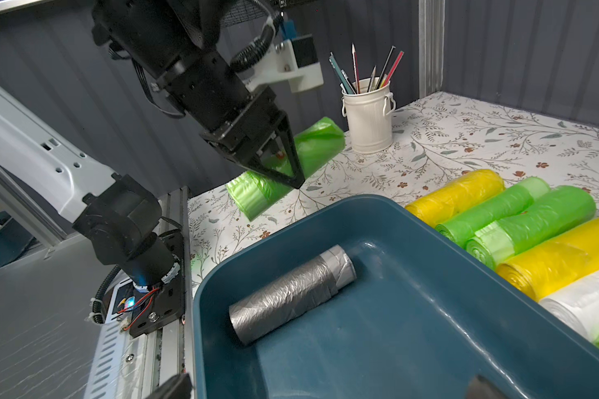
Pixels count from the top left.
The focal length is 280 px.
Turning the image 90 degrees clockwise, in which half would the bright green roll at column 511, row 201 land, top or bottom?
Bottom
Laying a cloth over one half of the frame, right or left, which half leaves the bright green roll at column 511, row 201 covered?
Right
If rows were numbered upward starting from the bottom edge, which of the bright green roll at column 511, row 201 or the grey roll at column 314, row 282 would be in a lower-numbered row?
The grey roll
